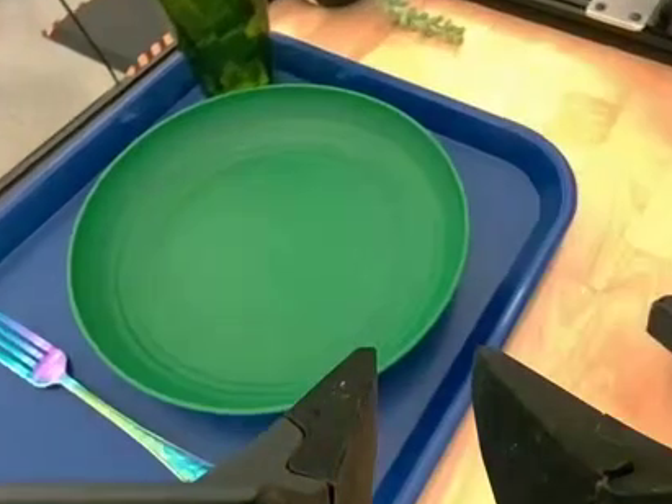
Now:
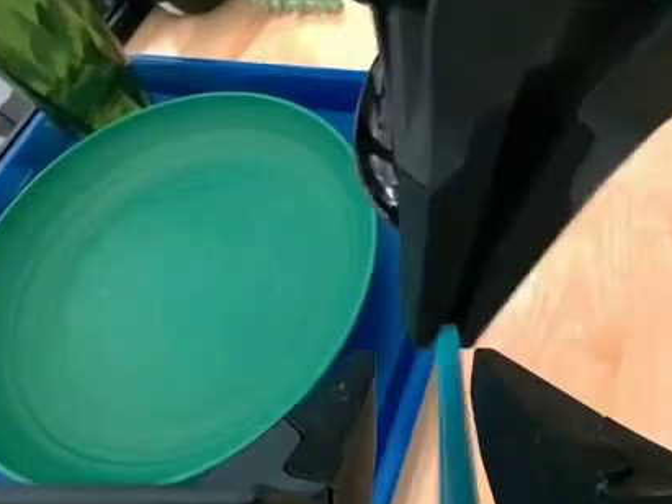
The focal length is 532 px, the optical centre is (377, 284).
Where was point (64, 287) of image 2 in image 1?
[169, 220]
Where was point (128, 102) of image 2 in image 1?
[260, 70]
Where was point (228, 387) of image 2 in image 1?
[302, 345]
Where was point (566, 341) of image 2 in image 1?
[596, 383]
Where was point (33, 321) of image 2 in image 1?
[138, 243]
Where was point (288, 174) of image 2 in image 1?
[390, 177]
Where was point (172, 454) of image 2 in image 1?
[246, 389]
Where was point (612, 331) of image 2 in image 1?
[636, 385]
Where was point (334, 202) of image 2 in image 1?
[427, 213]
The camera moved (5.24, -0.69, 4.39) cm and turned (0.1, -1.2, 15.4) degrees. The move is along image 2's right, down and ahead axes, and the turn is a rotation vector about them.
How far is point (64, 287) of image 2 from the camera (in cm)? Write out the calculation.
Match in image 1: (169, 220)
Lens distortion: small
With the camera's turn undone = (169, 220) rotated by (-0.1, 1.2, -15.4) degrees = (172, 277)
Shift in x = 172 - 64 = 108 px
Pixels from centre = 172 - 377 = -205 px
Depth = (focal length * move right - pixels from centre * move ahead) / shift = (532 * 5.24 - (-205) * 4.39) / 108 = (2787.68 - (-899.95)) / 108 = 3687.63 / 108 = 34.1 cm
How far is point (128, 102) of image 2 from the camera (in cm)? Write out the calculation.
Match in image 1: (260, 70)
Lens distortion: small
With the camera's turn undone = (260, 70) rotated by (-0.1, 1.2, -15.4) degrees = (219, 109)
Shift in x = 219 - 128 = 91 px
Pixels from centre = 219 - 377 = -158 px
Depth = (focal length * move right - pixels from centre * move ahead) / shift = (532 * 5.24 - (-158) * 4.39) / 91 = (2787.68 - (-693.62)) / 91 = 3481.3 / 91 = 38.3 cm
